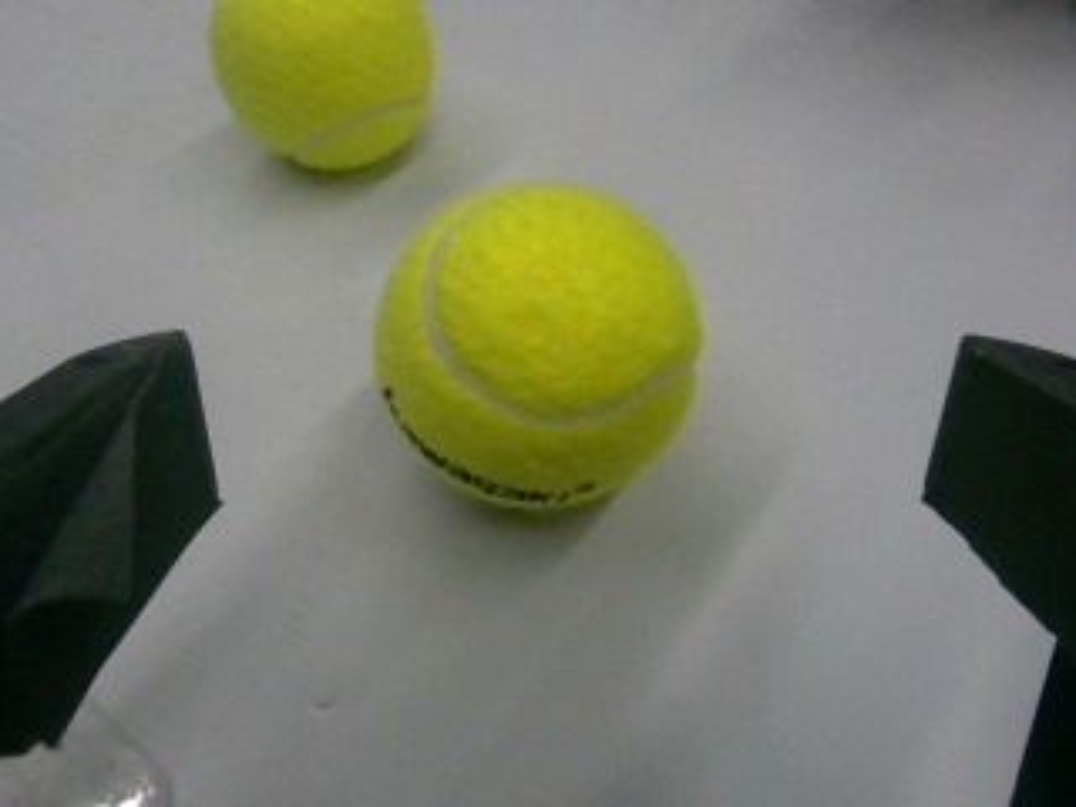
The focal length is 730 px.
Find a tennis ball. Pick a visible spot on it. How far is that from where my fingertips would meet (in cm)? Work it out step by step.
Where the fingertips would meet: at (570, 372), depth ≈ 10.8 cm
Tennis ball: at (539, 321), depth ≈ 12.1 cm
Forward = object depth - fingertip depth = 12.1 - 10.8 = 1.3 cm
Right of the fingertips ≈ -0.5 cm
Down from the fingertips ≈ -0.9 cm
Total distance = √(forward² + right² + down²) = √(1.3² + (-0.5)² + (-0.9)²) = 1.7 cm
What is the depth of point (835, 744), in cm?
13.6
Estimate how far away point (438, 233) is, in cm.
13.3
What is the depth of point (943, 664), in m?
0.14
